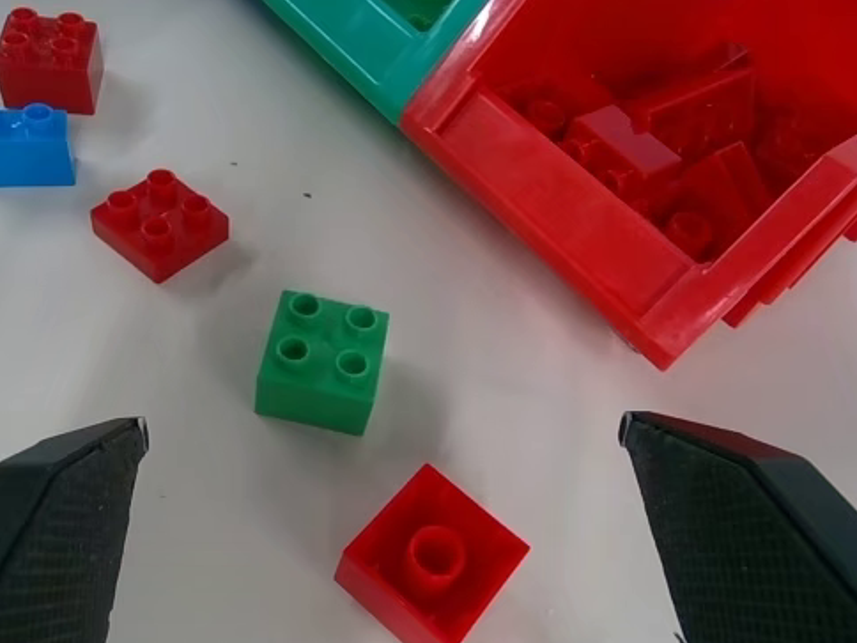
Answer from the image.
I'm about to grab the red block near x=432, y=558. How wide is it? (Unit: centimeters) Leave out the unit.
3.2
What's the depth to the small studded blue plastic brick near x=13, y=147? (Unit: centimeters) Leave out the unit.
22.1
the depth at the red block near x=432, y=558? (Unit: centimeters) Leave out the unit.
16.2
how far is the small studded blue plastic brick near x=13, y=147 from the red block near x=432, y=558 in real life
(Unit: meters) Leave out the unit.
0.182
